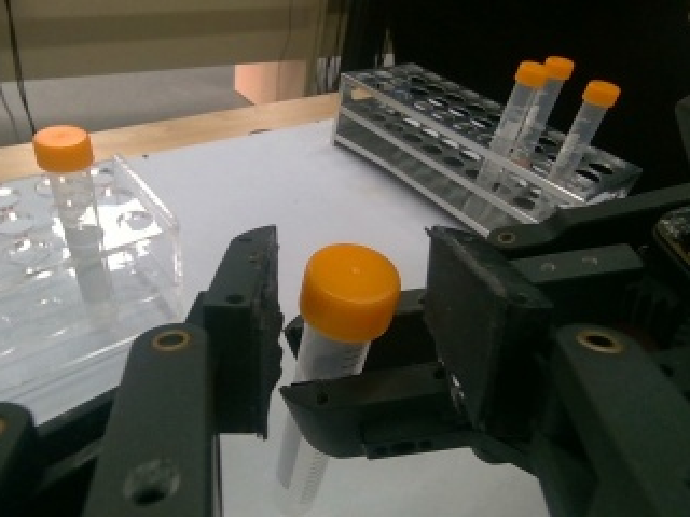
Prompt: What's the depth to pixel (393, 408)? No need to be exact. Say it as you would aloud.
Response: One hundred six millimetres

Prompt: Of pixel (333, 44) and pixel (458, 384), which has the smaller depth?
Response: Pixel (458, 384)

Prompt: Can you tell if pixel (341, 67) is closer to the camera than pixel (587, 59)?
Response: Nope

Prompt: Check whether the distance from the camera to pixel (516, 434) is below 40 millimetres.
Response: Nope

